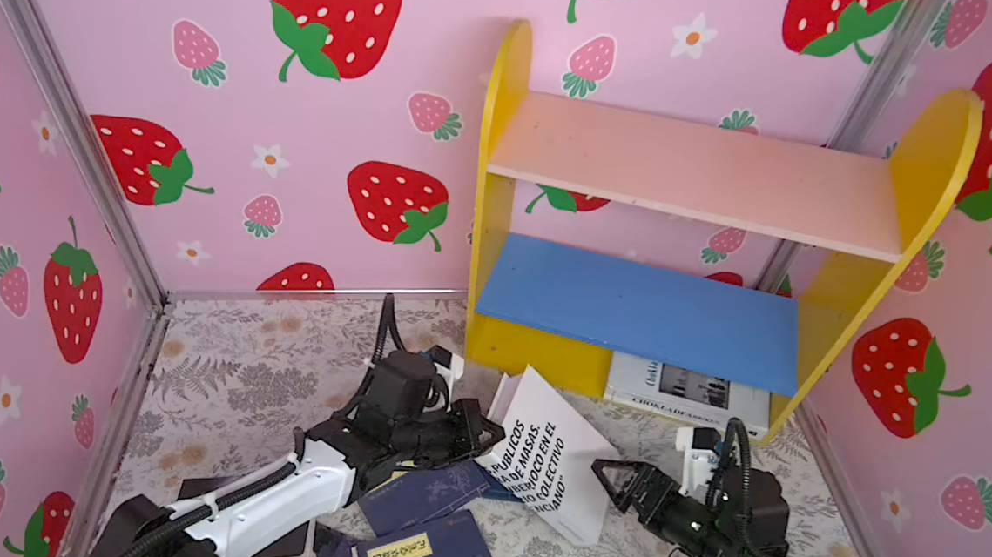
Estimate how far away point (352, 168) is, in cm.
108.1
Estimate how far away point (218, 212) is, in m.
1.13
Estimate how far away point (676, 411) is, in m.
1.03
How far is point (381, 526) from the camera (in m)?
0.93
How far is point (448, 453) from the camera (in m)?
0.75
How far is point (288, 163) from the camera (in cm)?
106.6
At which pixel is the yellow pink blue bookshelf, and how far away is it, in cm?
(552, 308), 103.8 cm
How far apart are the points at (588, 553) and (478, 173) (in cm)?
55.6
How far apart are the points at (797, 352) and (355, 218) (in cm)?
76.0
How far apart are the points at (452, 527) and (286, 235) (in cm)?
61.3
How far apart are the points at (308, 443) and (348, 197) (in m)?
0.62
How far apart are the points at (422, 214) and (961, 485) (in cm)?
87.4
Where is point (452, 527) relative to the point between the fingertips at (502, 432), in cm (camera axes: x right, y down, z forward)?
-6.1, 14.9, 9.2
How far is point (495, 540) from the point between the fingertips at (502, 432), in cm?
19.2
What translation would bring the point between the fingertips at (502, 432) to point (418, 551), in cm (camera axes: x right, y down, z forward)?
-11.0, 17.3, 5.8
